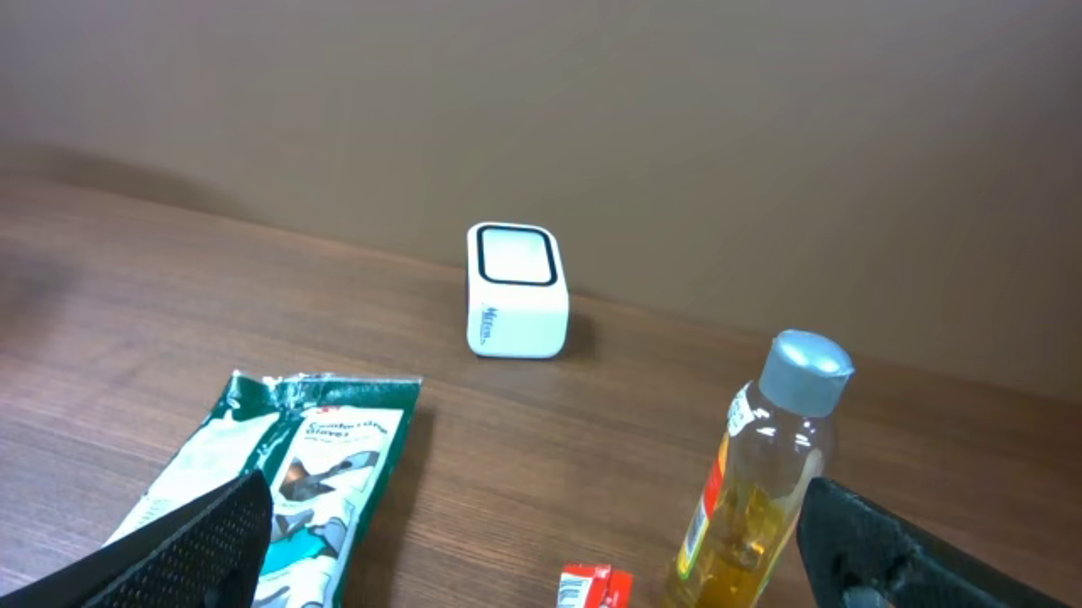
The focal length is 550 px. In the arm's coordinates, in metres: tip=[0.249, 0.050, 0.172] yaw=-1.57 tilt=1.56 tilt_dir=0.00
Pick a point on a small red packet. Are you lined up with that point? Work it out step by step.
Small red packet: at (595, 585)
Spot straight below the gripper: below the picture
Gap right in the picture: about 0.048 m
Gap up in the picture: about 0.100 m
Picture right, in the arm's axes = (cos(yaw), sin(yaw)) = (cos(-1.57), sin(-1.57)) = (0.001, -1.000)
Picture up, in the arm's axes = (-sin(yaw), cos(yaw)) = (1.000, 0.001)
Move = gap right * picture right + gap up * picture up = 0.048 * (0.001, -1.000) + 0.100 * (1.000, 0.001) = (0.100, -0.048) m
New position = tip + move = (0.249, 0.050) + (0.100, -0.048) = (0.349, 0.002) m
Length of the move = sqrt(0.100^2 + (-0.048)^2) = 0.111 m
Lined up (within 0.02 m)? 0.111 >= 0.02, so no
